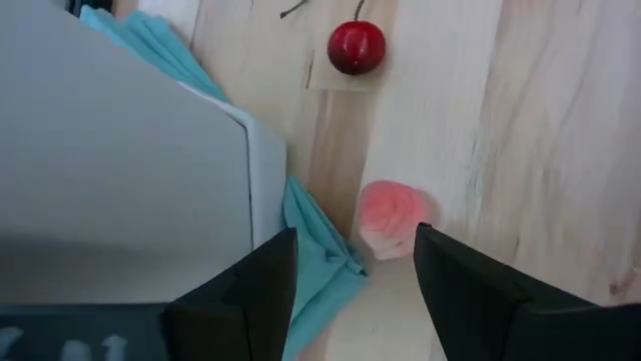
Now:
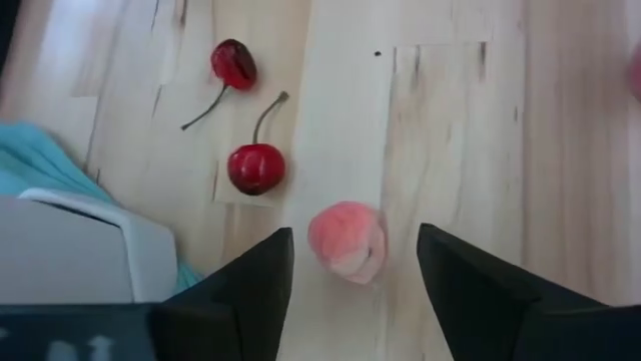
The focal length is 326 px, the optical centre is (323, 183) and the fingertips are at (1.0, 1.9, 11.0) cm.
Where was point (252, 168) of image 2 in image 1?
[353, 46]
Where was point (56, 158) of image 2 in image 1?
[179, 53]
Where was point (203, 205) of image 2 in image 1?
[298, 93]
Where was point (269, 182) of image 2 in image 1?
[369, 62]
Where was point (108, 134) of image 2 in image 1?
[216, 29]
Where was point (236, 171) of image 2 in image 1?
[336, 49]
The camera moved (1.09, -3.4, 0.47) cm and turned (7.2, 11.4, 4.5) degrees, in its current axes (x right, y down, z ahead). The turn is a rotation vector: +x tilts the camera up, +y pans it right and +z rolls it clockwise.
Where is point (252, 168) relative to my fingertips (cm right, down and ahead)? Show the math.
Match in image 1: (353, 46)
Lens distortion: small
With the camera's turn undone = (353, 46) rotated by (-7.2, -11.4, -4.5) degrees = (279, 92)
Parallax in y = 92 - 168 = -76 px
Pixels from centre = 92 - 183 = -91 px
Depth = (focal length * move down - pixels from centre * move ahead) / parallax = (326 * (-3.4) - (-91) * 0.47) / (-76) = (-1108.4 - (-42.77)) / (-76) = -1065.63 / (-76) = 14.0 cm
Right of the camera = (x - centre x) * depth / focal length = (252 - 323) * 14.0 / 326 = -3.0 cm
Down from the camera = (y - centre y) * depth / focal length = (168 - 183) * 14.0 / 326 = -0.6 cm
From the fingertips = (right, down, depth) - fingertips = (-3.0, -0.6, 14.0) - (1.0, 1.9, 11.0) = (-4.0, -2.5, 3.0) cm
Is that point where the fingertips would close? no
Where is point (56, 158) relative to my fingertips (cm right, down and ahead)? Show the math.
Match in image 1: (179, 53)
Lens distortion: small
With the camera's turn undone = (179, 53) rotated by (-7.2, -11.4, -4.5) degrees = (92, 101)
Parallax in y = 101 - 158 = -57 px
Pixels from centre = 101 - 183 = -82 px
Depth = (focal length * move down - pixels from centre * move ahead) / parallax = (326 * (-3.4) - (-82) * 0.47) / (-57) = (-1108.4 - (-38.54)) / (-57) = -1069.86 / (-57) = 18.8 cm
Right of the camera ≈ -15.7 cm
Down from the camera ≈ -1.4 cm
From the fingertips = (right, down, depth) - fingertips = (-15.7, -1.4, 18.8) - (1.0, 1.9, 11.0) = (-16.7, -3.3, 7.8) cm
Is that point where the fingertips would close? no
